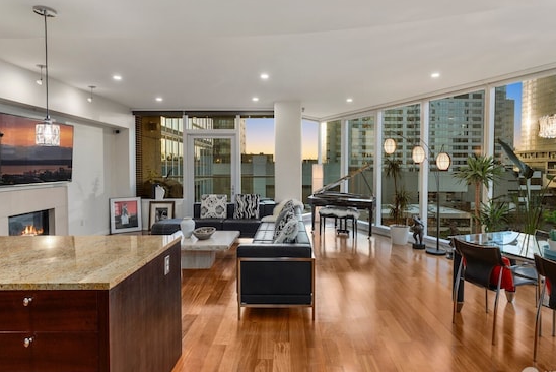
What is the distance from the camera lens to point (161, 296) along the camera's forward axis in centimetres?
230

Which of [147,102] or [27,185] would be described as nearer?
[27,185]

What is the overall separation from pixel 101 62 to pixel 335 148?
5.63 metres

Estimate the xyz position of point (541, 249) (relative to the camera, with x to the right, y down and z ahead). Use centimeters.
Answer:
(237, 57, 289)

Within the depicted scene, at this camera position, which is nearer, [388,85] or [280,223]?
[280,223]

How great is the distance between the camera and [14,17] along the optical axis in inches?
98.9

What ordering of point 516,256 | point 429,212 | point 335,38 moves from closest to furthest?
point 516,256, point 335,38, point 429,212

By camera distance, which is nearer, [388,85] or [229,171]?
[388,85]

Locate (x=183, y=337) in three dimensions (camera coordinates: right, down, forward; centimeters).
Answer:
(-84, 134, 300)

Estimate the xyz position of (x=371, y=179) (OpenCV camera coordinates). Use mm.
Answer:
(2159, -158, 7456)

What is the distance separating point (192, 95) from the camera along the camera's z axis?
640cm

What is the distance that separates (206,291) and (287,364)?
180 centimetres

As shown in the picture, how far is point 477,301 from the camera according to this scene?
3.67m

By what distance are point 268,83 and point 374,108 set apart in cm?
288

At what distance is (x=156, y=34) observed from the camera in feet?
9.09

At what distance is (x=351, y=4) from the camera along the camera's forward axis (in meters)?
2.20

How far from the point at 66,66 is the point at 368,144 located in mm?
5869

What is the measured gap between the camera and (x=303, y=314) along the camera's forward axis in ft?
11.3

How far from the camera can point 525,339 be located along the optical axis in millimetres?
2846

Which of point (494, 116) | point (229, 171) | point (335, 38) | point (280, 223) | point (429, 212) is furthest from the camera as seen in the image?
point (229, 171)

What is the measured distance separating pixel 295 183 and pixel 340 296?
336 cm

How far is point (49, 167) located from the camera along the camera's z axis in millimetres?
5445

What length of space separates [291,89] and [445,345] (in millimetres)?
4464
